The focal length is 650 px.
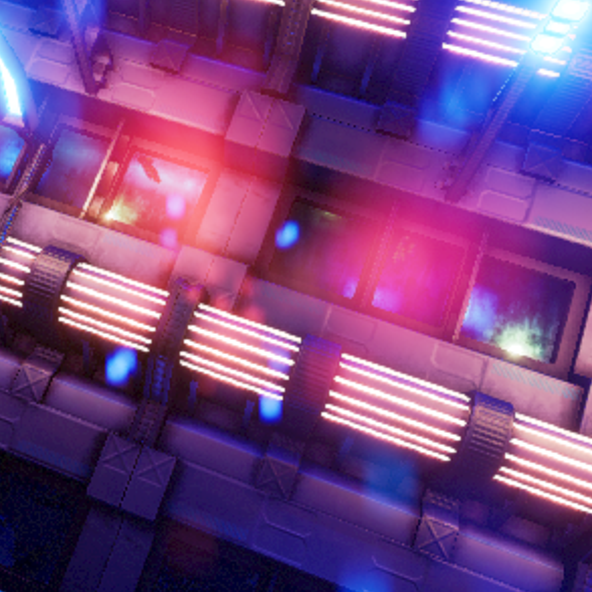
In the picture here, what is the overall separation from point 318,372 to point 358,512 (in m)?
1.81

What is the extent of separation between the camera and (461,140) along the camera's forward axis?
28.1ft

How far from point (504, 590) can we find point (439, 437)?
196 centimetres

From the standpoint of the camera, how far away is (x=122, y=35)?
874 centimetres

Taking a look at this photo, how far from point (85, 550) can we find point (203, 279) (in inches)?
141

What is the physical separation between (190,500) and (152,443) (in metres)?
0.81

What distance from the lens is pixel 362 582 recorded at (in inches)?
289

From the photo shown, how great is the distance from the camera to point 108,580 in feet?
24.8

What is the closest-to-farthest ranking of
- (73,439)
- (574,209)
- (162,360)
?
1. (162,360)
2. (73,439)
3. (574,209)

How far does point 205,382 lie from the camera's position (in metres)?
7.42

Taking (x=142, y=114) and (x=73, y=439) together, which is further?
(x=142, y=114)

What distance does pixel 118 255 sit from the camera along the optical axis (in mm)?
8041

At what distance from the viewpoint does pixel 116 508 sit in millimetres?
7386

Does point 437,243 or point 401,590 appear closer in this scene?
point 401,590

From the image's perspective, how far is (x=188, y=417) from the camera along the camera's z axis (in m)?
7.77

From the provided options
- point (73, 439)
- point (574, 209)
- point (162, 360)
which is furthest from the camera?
point (574, 209)

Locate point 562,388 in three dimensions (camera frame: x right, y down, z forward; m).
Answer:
(3.01, 1.07, 7.92)

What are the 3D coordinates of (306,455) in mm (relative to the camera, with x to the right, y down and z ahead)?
(74, 1890, 7757)

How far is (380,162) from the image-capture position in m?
8.47

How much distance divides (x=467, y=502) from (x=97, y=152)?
22.0 feet

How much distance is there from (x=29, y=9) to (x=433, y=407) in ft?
25.0

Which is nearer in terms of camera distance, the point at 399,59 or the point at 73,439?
the point at 73,439

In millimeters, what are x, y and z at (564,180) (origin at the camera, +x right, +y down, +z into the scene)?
(3259, -1432, 8492)
